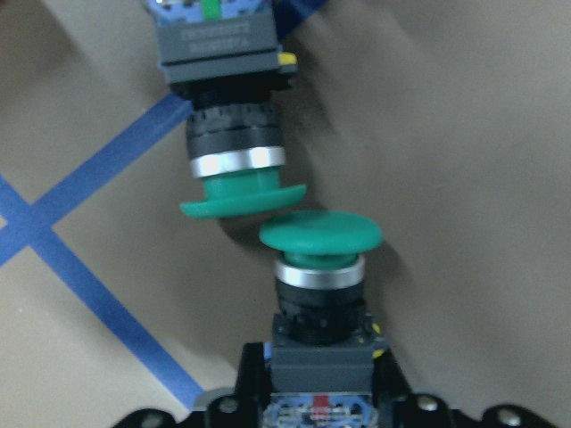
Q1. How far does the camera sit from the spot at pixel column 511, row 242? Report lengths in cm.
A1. 15.9cm.

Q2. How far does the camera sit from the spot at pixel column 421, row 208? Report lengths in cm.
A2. 15.4cm.

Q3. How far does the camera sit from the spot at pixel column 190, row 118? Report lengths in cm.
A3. 11.9cm.

